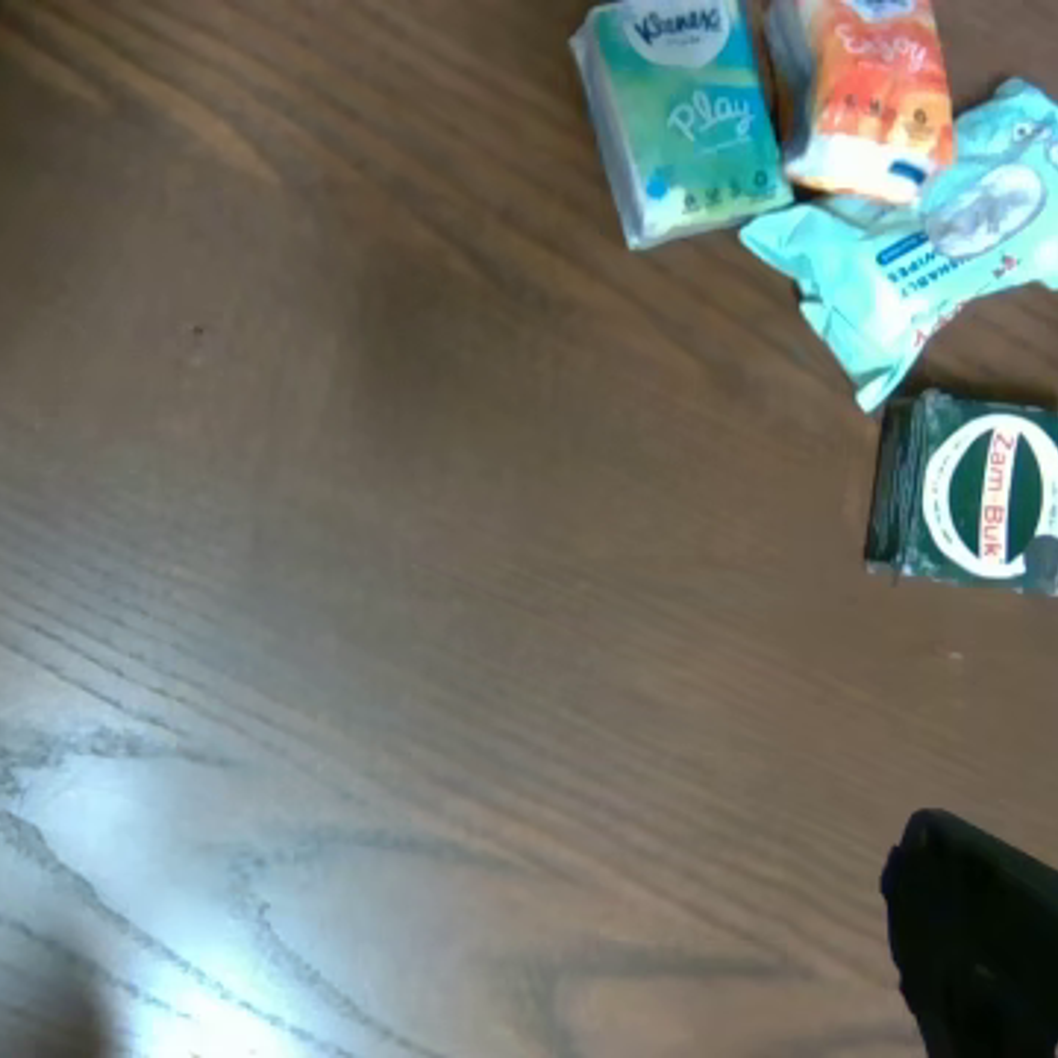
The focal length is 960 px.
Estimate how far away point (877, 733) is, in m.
0.346
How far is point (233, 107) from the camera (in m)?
0.311
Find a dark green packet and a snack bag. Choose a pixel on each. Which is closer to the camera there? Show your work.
Dark green packet: pixel (977, 465), depth ≈ 32.2 cm
Snack bag: pixel (859, 57), depth ≈ 28.9 cm
Depths: 28.9 < 32.2
Answer: snack bag
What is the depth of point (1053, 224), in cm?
30.6
